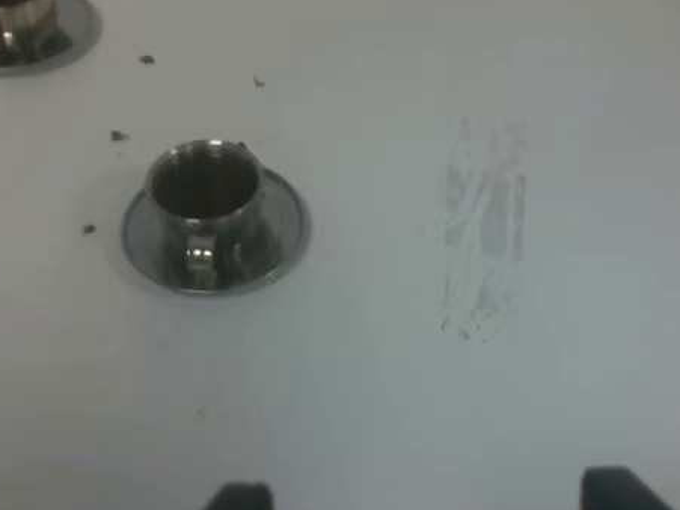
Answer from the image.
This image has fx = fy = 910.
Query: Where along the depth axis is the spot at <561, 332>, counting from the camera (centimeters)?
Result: Depth: 43.0 centimeters.
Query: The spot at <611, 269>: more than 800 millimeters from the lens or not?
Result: No.
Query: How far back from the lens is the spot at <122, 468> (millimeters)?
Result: Somewhere near 387 millimeters.
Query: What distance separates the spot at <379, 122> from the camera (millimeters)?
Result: Its depth is about 535 millimeters.
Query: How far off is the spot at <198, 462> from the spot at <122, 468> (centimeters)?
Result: It comes to 3.1 centimeters.
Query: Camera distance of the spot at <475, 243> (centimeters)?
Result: 47.0 centimeters from the camera.
